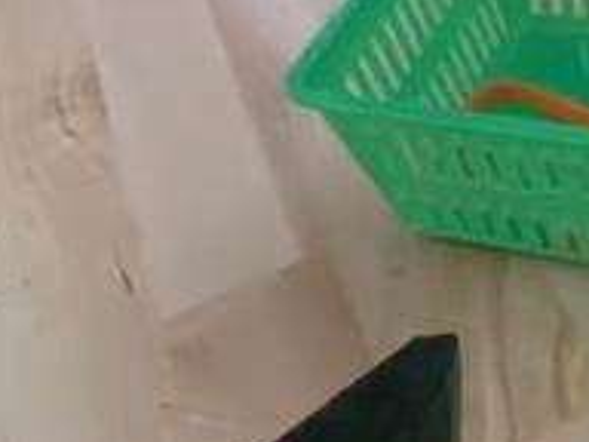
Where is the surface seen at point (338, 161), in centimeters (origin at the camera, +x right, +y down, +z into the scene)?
(1.4, -1.7, 29.5)

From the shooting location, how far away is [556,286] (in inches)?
9.37

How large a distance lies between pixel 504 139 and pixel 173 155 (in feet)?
0.460

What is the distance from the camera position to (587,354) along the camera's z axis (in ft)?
0.731

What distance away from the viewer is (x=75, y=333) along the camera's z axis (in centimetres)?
28.0

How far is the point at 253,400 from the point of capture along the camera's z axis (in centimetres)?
24.6

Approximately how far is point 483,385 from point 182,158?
13.1 cm

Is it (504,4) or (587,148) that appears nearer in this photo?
(587,148)

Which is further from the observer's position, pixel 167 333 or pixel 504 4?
pixel 504 4

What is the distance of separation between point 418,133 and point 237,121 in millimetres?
115

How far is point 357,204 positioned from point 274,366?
55 mm

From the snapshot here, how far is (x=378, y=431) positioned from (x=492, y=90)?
0.217m

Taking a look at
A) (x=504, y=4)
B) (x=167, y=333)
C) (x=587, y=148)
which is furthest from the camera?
(x=504, y=4)

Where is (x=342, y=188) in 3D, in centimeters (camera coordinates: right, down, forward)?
(1.4, -0.9, 28.6)

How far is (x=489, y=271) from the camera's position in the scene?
0.249 meters

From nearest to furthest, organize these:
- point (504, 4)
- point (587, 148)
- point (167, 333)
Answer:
point (587, 148), point (167, 333), point (504, 4)

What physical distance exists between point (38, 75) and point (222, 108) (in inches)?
3.13

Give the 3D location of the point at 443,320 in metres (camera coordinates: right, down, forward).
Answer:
(0.037, 0.024, 0.243)

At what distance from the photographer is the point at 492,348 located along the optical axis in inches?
9.16

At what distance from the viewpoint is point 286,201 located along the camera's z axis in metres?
0.290

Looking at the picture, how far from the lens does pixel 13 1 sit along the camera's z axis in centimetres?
41.2

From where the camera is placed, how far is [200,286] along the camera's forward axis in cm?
27.7
